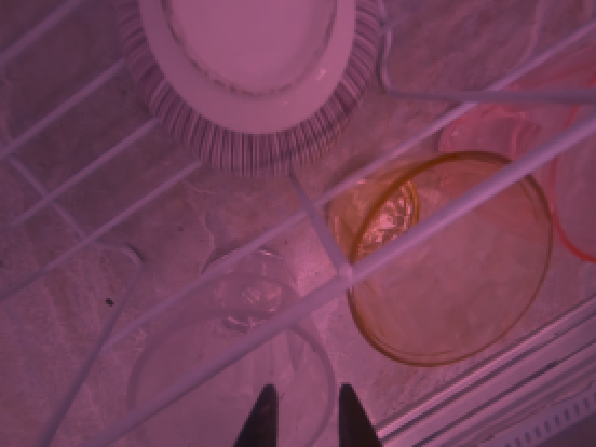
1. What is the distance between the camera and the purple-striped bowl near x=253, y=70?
85 millimetres
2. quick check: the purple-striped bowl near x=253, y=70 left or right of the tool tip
left
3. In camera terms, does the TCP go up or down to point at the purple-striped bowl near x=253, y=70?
up
